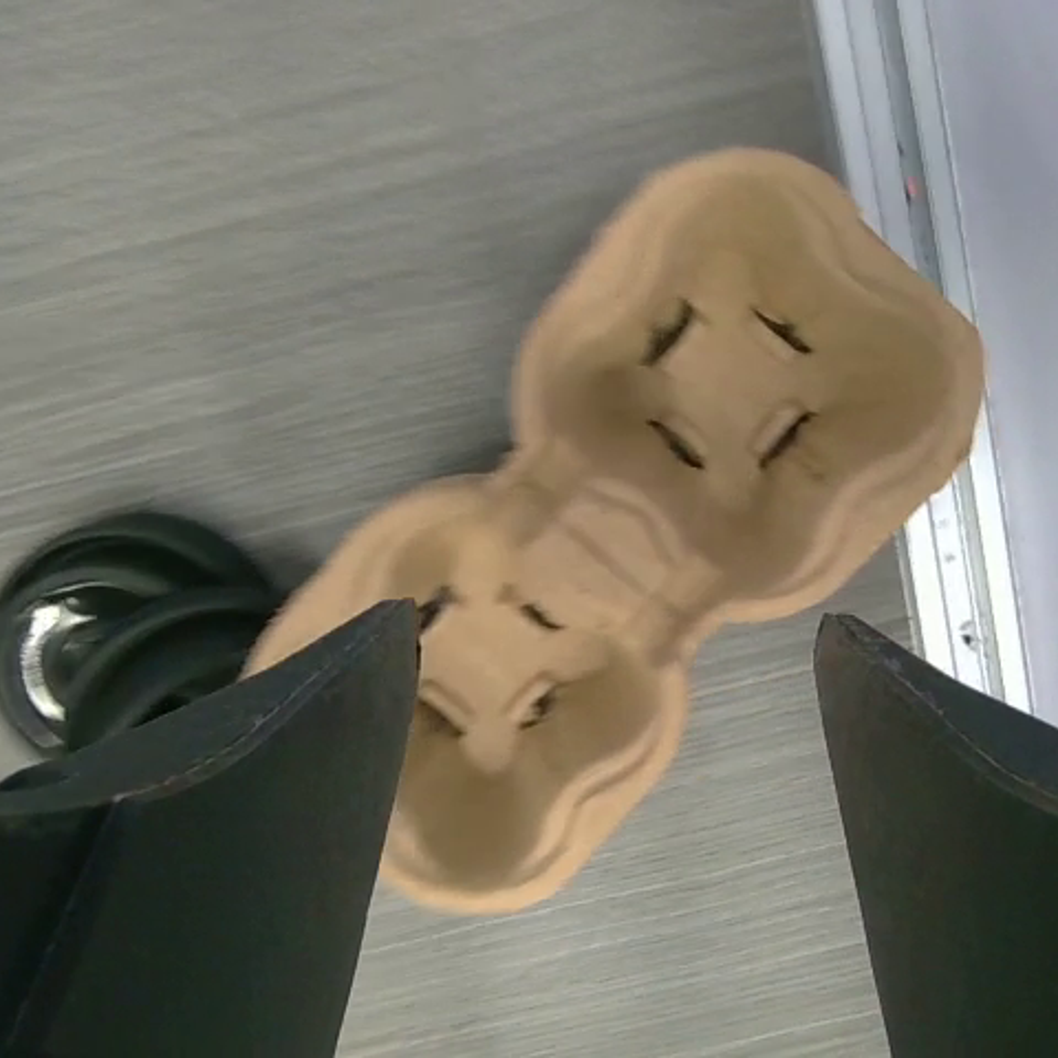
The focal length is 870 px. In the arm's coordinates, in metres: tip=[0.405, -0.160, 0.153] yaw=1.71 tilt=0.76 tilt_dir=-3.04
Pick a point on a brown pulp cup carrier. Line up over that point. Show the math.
Brown pulp cup carrier: pixel (746, 391)
Spot straight below the gripper: (609, 564)
Gap right in the image ≈ 0.041 m
Gap up in the image ≈ 0.046 m
Image right, in the arm's axes = (cos(yaw), sin(yaw)) = (cos(1.71), sin(1.71)) = (-0.139, 0.990)
Image up, in the arm's axes = (-sin(yaw), cos(yaw)) = (-0.990, -0.139)
Move = gap right × image right + gap up × image up = 0.041 × (-0.139, 0.990) + 0.046 × (-0.990, -0.139) = (-0.051, 0.034) m
Target = tip + move = (0.405, -0.160) + (-0.051, 0.034) = (0.354, -0.126) m
Distance to move = √((-0.051)² + 0.034²) = 0.061 m
Lined up before the move (within 0.02 m)? 0.061 ≥ 0.02, so no
